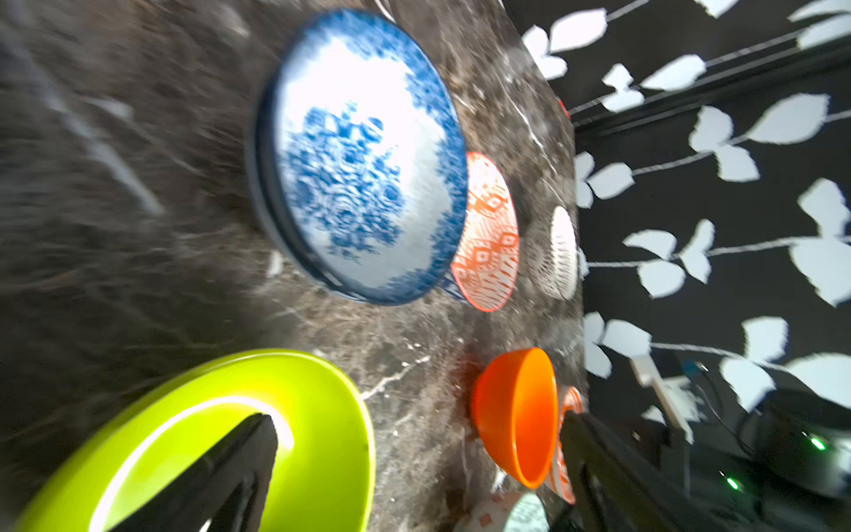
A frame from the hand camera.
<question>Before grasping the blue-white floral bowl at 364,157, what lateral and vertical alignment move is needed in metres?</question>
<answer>left 0.032, up 0.058</answer>
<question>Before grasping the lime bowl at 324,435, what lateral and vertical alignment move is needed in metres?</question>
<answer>left 0.046, down 0.052</answer>
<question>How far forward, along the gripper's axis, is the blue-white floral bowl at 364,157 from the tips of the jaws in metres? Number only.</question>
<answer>0.122</answer>
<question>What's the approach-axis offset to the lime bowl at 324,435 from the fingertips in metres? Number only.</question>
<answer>0.033</answer>
